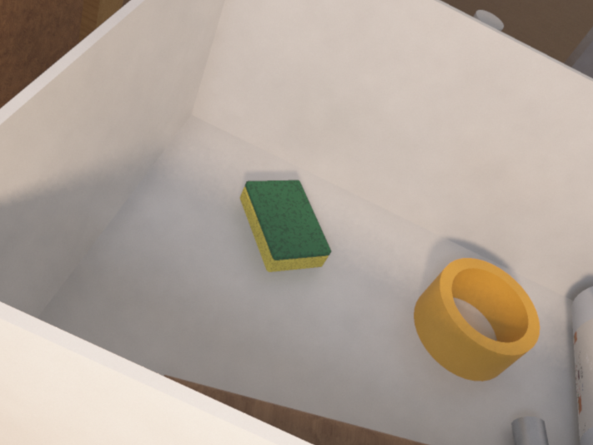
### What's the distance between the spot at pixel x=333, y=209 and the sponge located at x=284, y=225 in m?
0.087 metres.

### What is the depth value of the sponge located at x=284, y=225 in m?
0.545 metres.

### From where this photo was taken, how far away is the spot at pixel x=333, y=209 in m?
0.617 metres.

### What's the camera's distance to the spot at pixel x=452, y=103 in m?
0.543 metres.

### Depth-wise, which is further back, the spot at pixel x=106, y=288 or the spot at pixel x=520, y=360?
The spot at pixel x=520, y=360.

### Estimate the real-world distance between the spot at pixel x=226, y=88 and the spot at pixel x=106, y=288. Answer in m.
0.234 metres.

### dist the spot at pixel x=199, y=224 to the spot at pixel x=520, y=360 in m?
0.322 metres.

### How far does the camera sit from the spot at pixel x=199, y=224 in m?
0.545 metres.

